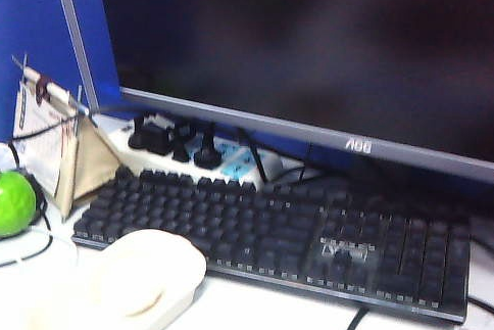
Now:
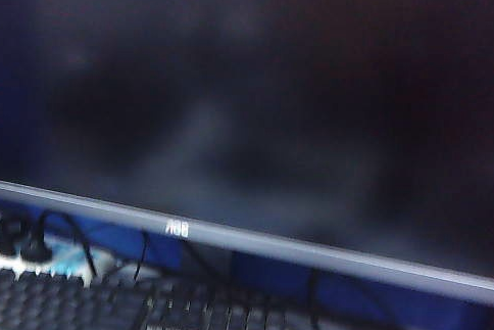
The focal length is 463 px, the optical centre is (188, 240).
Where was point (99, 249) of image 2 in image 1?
[264, 149]
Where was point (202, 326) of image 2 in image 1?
[379, 238]
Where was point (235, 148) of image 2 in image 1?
[436, 60]
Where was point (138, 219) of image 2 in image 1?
[316, 134]
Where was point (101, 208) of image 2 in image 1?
[277, 123]
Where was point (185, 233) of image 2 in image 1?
[367, 150]
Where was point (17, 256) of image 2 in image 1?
[191, 160]
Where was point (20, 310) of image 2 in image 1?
[204, 218]
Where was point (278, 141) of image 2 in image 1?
[491, 52]
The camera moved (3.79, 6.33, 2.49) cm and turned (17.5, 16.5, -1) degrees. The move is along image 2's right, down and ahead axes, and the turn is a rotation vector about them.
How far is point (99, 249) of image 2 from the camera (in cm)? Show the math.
Match in image 1: (264, 149)
Lens distortion: small
Without the rotation = (264, 149) rotated by (-17.5, -16.5, 1) degrees = (129, 293)
Disparity in y = 293 - 249 = 44 px
Pixels from centre = 293 - 240 = 53 px
Depth = (focal length × move down - pixels from centre × move ahead) / disparity = (463 × 6.33 - 53 × 2.49) / 44 = (2930.79 - 131.97) / 44 = 2798.82 / 44 = 63.6 cm
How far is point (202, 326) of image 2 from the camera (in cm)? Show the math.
Match in image 1: (379, 238)
Lens distortion: small
Without the rotation = (379, 238) rotated by (-17.5, -16.5, 1) degrees = (239, 382)
Disparity in y = 382 - 326 = 56 px
Pixels from centre = 382 - 240 = 142 px
Depth = (focal length × move down - pixels from centre × move ahead) / disparity = (463 × 6.33 - 142 × 2.49) / 56 = (2930.79 - 353.58) / 56 = 2577.21 / 56 = 46.0 cm
